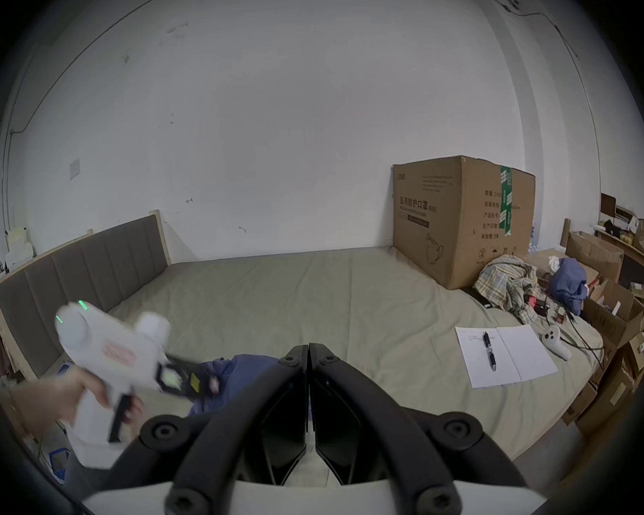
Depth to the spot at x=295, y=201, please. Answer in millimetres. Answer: Maybe 1129 millimeters.
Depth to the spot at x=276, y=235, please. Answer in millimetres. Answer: Maybe 1185 millimeters.
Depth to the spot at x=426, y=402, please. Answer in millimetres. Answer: Maybe 303 millimeters.
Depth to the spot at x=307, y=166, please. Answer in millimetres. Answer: Maybe 1067 millimeters.
